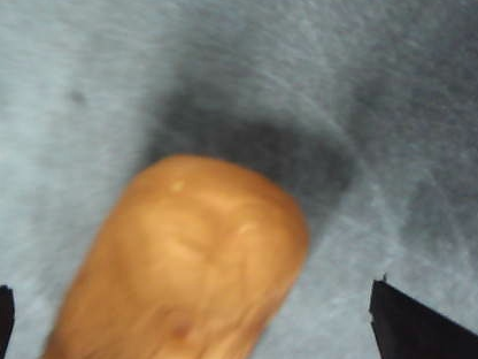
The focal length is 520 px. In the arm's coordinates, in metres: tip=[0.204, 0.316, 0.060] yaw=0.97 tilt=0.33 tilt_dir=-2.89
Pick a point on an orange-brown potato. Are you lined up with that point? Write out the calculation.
Orange-brown potato: at (194, 259)
Going straight down, the gripper lands at: (196, 301)
Offset right in the picture ≈ 0.002 m
Offset up in the picture ≈ 0.015 m
Picture right, in the arm's axes = (cos(yaw), sin(yaw)) = (cos(0.97), sin(0.97)) = (0.565, 0.825)
Picture up, in the arm's axes = (-sin(yaw), cos(yaw)) = (-0.825, 0.565)
Move = offset right * picture right + offset up * picture up = 0.002 * (0.565, 0.825) + 0.015 * (-0.825, 0.565) = (-0.011, 0.010) m
New position = tip + move = (0.204, 0.316) + (-0.011, 0.010) = (0.193, 0.326) m
Length of the move = sqrt((-0.011)^2 + 0.010^2) = 0.015 m
Lined up (within 0.02 m)? 0.015 < 0.02, so yes
